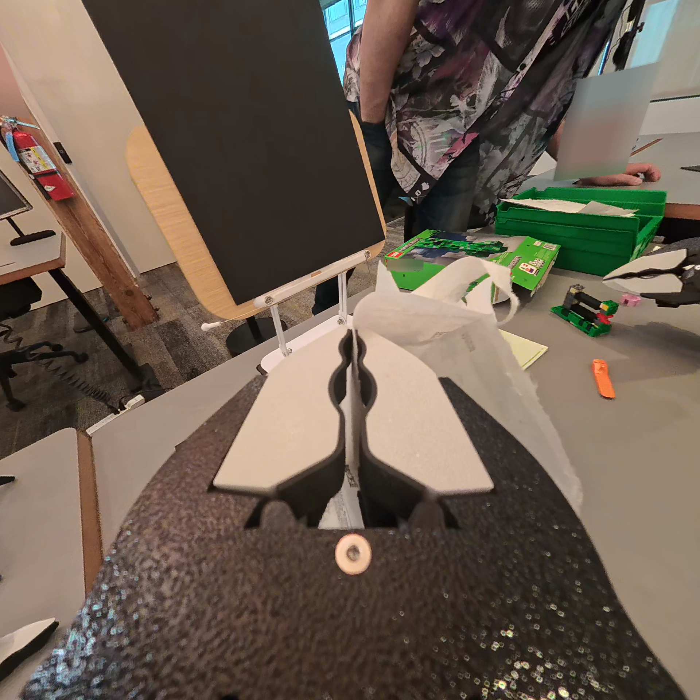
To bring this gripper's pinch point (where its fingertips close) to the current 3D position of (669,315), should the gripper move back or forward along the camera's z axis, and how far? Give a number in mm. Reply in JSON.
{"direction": "forward", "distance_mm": 375}

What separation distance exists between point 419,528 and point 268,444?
0.128 ft

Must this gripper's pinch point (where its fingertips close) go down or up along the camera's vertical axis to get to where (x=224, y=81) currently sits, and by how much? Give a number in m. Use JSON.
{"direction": "up", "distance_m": 0.313}

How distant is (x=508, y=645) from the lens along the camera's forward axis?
0.133 feet

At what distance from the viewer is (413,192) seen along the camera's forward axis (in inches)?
34.43

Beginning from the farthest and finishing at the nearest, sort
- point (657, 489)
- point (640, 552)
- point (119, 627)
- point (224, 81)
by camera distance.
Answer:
point (224, 81) → point (657, 489) → point (640, 552) → point (119, 627)

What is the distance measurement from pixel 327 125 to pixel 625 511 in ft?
1.97

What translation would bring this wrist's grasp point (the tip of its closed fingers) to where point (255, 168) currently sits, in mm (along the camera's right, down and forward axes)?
(-124, -228, 241)

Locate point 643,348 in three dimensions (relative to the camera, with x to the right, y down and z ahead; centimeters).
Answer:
(46.6, -0.2, 46.7)

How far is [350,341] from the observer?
0.392 ft

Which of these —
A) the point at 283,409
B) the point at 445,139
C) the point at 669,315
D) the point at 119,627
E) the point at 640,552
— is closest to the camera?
the point at 119,627

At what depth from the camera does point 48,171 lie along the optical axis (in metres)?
1.55

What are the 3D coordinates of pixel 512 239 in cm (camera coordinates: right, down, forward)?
(38.2, -25.9, 68.9)

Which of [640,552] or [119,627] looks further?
[640,552]

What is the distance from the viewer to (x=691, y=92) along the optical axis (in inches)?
104.45

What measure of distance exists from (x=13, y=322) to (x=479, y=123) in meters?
3.84

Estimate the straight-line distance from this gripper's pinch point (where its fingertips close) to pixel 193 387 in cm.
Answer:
49.6

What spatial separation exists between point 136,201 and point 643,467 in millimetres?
3943

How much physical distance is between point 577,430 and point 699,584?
0.16 m

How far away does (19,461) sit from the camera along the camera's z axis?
1.369ft

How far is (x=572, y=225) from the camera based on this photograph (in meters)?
0.64

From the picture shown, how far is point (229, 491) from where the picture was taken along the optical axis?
63 millimetres

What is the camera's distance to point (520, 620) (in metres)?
0.04

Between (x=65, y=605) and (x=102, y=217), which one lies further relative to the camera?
(x=102, y=217)

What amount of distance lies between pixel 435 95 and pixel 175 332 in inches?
80.79

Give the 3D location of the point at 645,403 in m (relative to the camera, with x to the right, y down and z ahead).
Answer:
(0.390, 0.071, 0.388)
